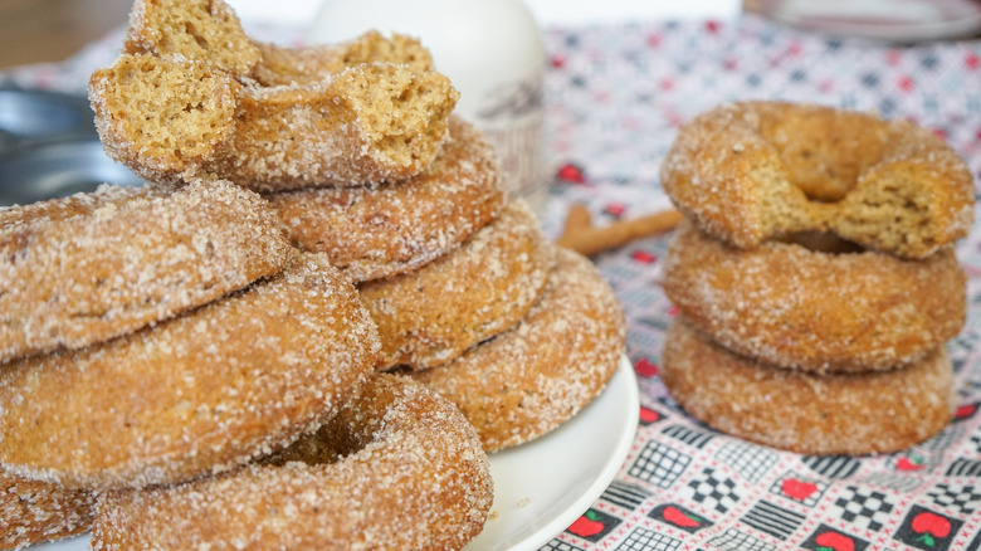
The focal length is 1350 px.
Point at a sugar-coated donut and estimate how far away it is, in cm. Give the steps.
Position in the image: (271, 122)
Endpoints: (97, 117), (447, 130)
Apparent span = sqrt((447 - 97)^2 + (130 - 117)^2) = 350 px
Real span: about 8.0 cm
Distance from the camera = focal length * real span / apparent span = 1350 * 8.0 / 350 = 30.9 cm
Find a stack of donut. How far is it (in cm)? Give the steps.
Position in the image: (815, 276)
Endpoints: (792, 105), (838, 452)
Apparent span = sqrt((838 - 792)^2 + (452 - 105)^2) = 350 px
Real span: about 9.3 cm
Distance from the camera = focal length * real span / apparent span = 1350 * 9.3 / 350 = 35.9 cm
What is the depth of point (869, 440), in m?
0.360
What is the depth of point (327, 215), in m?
0.318
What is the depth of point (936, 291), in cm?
35.3
